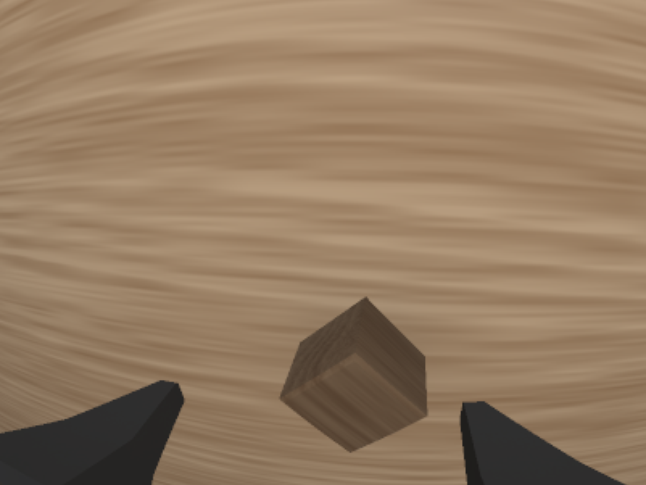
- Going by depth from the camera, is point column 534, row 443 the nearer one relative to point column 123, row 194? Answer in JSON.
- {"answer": true}
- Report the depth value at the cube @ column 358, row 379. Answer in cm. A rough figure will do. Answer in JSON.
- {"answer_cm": 11}
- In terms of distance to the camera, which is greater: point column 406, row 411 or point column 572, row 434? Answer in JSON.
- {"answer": "point column 572, row 434"}
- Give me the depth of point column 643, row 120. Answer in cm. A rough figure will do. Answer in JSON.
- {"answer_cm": 9}
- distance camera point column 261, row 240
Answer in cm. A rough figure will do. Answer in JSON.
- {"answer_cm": 13}
